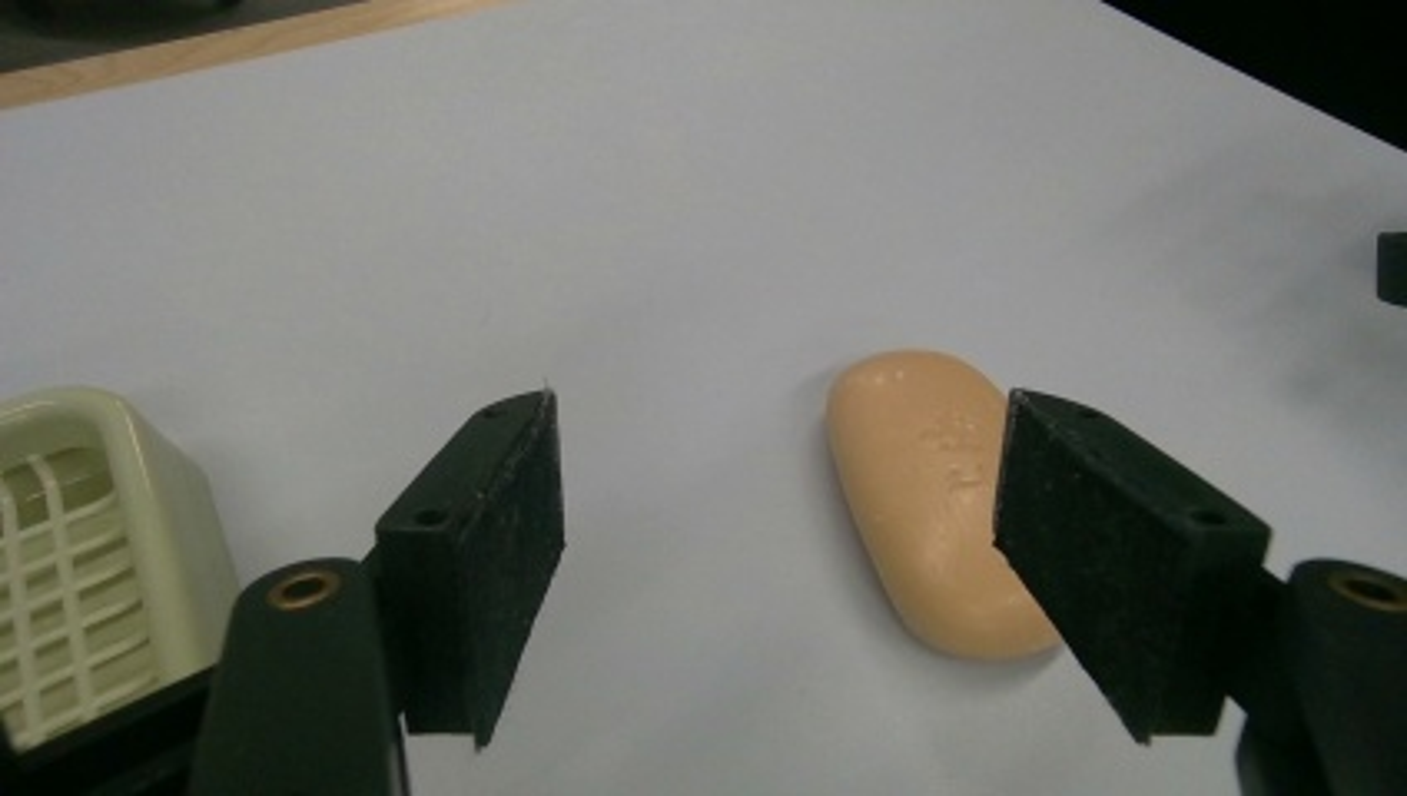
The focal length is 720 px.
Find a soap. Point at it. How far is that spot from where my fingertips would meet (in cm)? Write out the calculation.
Where the fingertips would meet: at (765, 446), depth ≈ 11.4 cm
Soap: at (917, 406), depth ≈ 19.9 cm
Forward = object depth - fingertip depth = 19.9 - 11.4 = 8.5 cm
Right of the fingertips ≈ 4.9 cm
Down from the fingertips ≈ -0.5 cm
Total distance = √(forward² + right² + down²) = √(8.5² + 4.9² + (-0.5)²) = 9.8 cm
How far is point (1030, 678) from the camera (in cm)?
18.0
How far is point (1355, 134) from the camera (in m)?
0.353
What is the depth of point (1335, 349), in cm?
25.9
